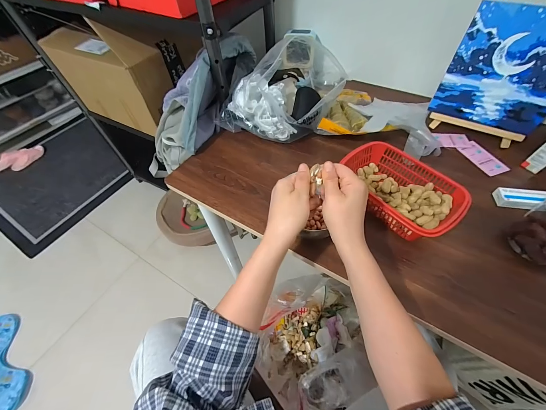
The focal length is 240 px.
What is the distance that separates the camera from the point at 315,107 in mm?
522

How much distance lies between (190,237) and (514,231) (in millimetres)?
1074

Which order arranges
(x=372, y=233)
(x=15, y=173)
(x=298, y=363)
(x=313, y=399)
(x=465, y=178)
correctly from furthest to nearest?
(x=15, y=173)
(x=298, y=363)
(x=313, y=399)
(x=465, y=178)
(x=372, y=233)

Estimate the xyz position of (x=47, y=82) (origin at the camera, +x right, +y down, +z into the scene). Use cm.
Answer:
(-161.4, -87.8, 170.2)

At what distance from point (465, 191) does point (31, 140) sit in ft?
7.984

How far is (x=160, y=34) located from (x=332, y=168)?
2.707ft

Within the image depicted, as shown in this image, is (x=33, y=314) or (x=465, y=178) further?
(x=33, y=314)

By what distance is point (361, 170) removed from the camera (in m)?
0.486

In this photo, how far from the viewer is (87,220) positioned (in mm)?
1296

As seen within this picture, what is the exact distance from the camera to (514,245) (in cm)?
39.4

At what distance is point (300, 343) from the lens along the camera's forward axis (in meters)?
0.714

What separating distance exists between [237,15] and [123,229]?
115.5cm

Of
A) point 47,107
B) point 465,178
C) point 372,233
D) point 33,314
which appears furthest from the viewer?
point 47,107

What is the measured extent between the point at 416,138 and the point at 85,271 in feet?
4.715

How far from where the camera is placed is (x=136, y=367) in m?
0.526

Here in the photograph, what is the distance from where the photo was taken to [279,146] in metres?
0.570

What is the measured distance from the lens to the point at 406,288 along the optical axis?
366 mm

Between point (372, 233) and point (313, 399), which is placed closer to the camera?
point (372, 233)

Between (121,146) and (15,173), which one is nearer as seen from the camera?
(121,146)

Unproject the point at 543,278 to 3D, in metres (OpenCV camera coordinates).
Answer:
(0.417, 0.114, 0.368)

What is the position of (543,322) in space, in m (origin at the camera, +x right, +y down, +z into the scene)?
(0.378, 0.163, 0.332)

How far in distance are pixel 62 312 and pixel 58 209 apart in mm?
648

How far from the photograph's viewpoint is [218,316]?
0.284 metres
